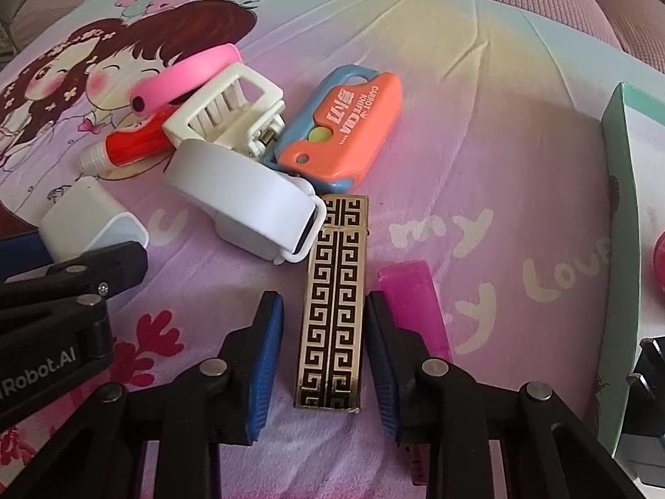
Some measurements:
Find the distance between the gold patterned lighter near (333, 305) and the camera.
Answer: 11.1 cm.
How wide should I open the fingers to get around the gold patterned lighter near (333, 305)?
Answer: 1.9 cm.
